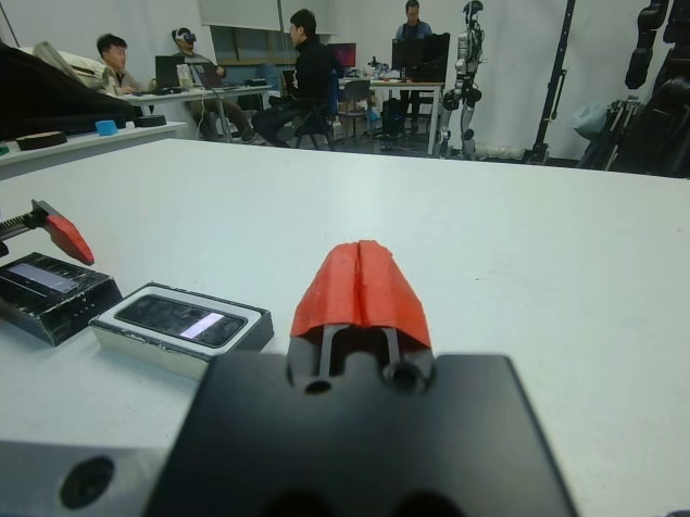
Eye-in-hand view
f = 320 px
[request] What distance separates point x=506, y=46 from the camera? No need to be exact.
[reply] 276 centimeters
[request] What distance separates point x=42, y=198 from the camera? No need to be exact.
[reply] 50 centimeters
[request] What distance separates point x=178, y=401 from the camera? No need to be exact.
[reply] 18 centimeters
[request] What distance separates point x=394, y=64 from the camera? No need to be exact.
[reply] 302 centimeters
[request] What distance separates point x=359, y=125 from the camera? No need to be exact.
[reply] 371 centimeters
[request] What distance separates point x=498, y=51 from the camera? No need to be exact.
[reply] 280 centimeters
